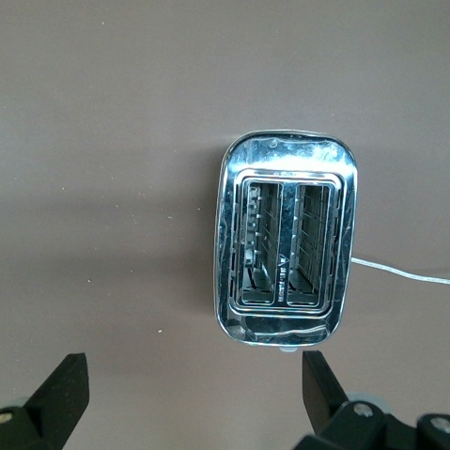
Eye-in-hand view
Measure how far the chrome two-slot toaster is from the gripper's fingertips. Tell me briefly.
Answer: Distance from the fingertips to the chrome two-slot toaster: 26.4cm.
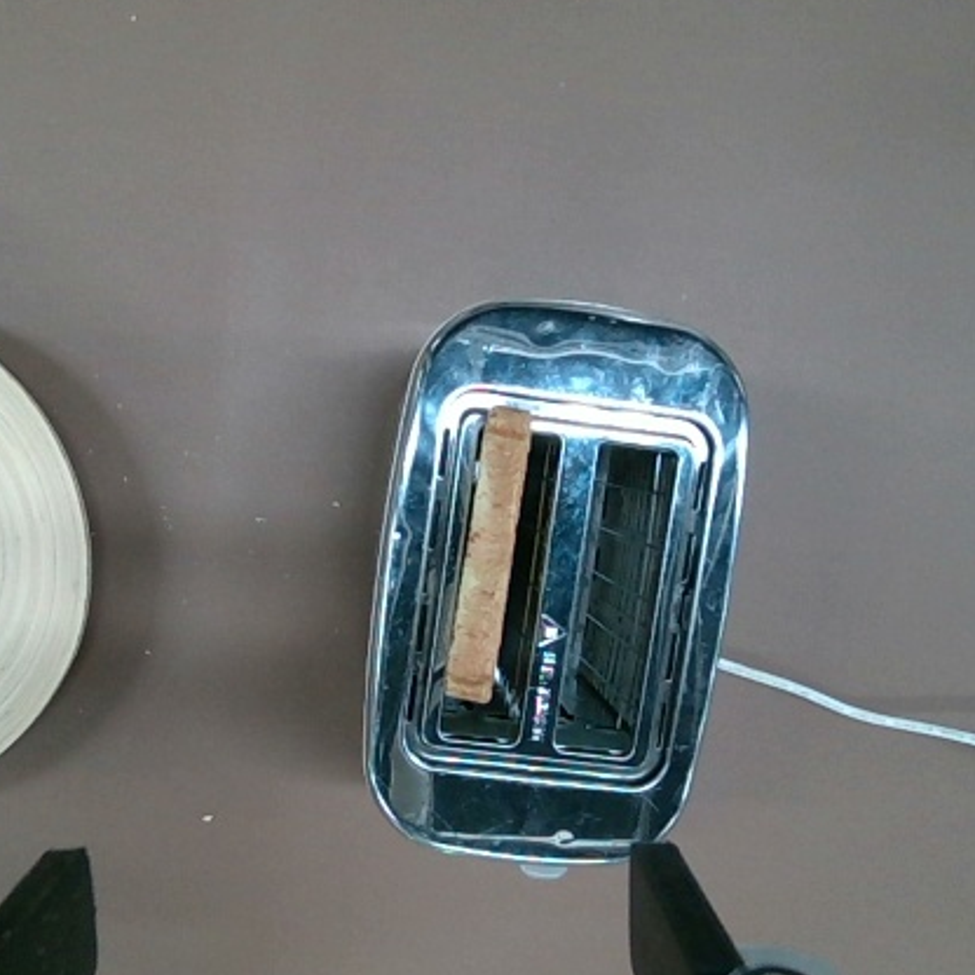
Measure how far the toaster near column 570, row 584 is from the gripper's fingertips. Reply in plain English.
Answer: Distance from the fingertips to the toaster near column 570, row 584: 24.7cm.
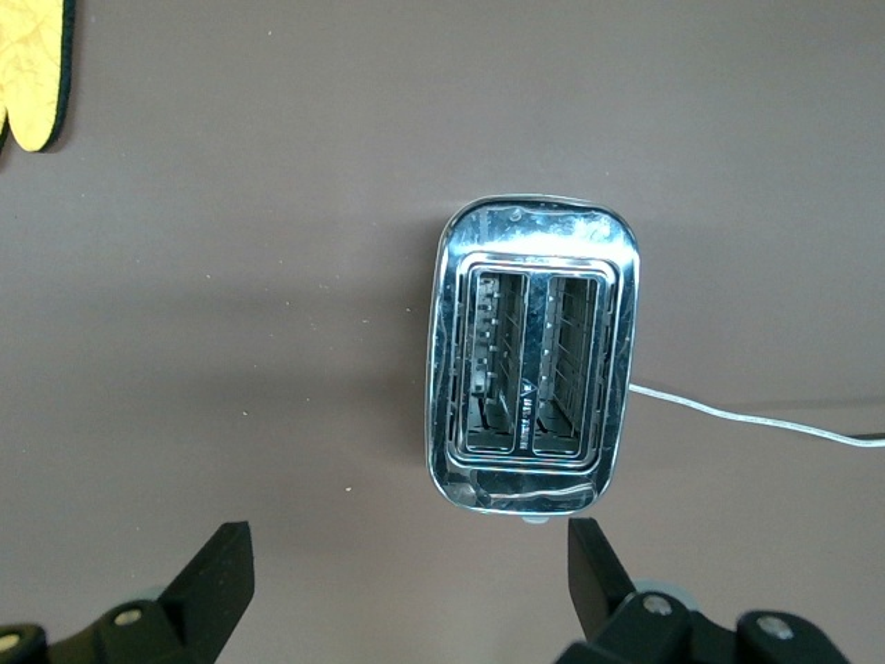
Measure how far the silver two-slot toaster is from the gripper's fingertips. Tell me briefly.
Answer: Distance from the fingertips to the silver two-slot toaster: 26.2cm.
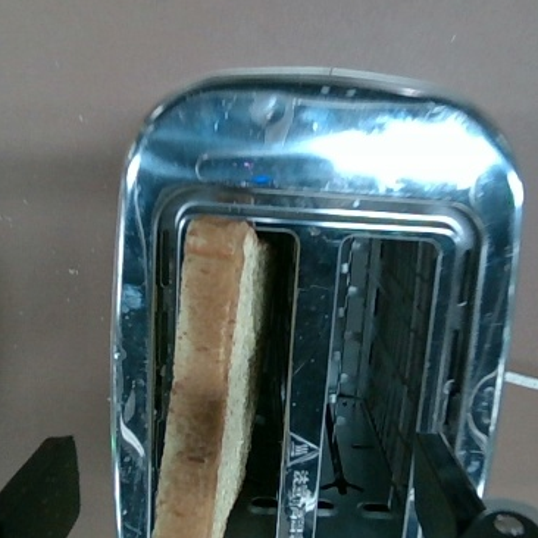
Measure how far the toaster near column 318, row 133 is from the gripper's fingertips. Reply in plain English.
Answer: Distance from the fingertips to the toaster near column 318, row 133: 10.4cm.
